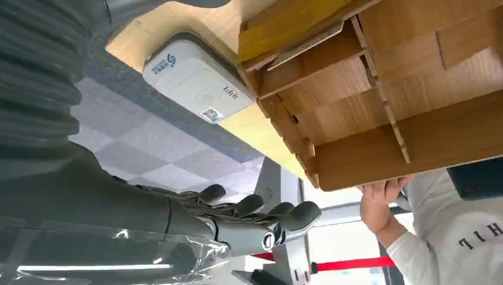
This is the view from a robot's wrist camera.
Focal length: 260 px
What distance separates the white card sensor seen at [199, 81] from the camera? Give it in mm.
roughly 294 millimetres
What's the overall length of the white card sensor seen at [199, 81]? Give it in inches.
roughly 4.7 inches
